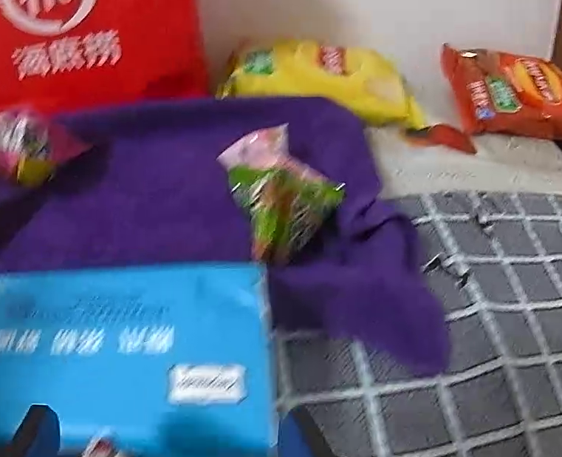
<question>Report the depth value at the purple towel at (159,182).
a: 176 mm
b: 334 mm
c: 1200 mm
d: 633 mm</question>
<answer>b</answer>
<question>Estimate the distance from the camera to the blue box at (108,359).
a: 70 mm
b: 241 mm
c: 160 mm
d: 106 mm</question>
<answer>c</answer>
<question>is pixel (120,75) closer than 200 mm to the camera
a: No
b: Yes</question>
<answer>a</answer>
<question>Is pixel (300,101) more than 900 mm from where the picture was taken?
a: No
b: Yes</question>
<answer>a</answer>
<question>Along the viewing direction, how far away is pixel (400,330)?
a: 725 mm
b: 411 mm
c: 131 mm
d: 232 mm</question>
<answer>d</answer>
<question>Can you estimate how far the blue box at (108,359) is from pixel (484,380)?
a: 118 mm
b: 322 mm
c: 71 mm
d: 195 mm</question>
<answer>d</answer>
<question>Say the depth of pixel (403,414).
a: 100 mm
b: 145 mm
c: 211 mm</question>
<answer>c</answer>
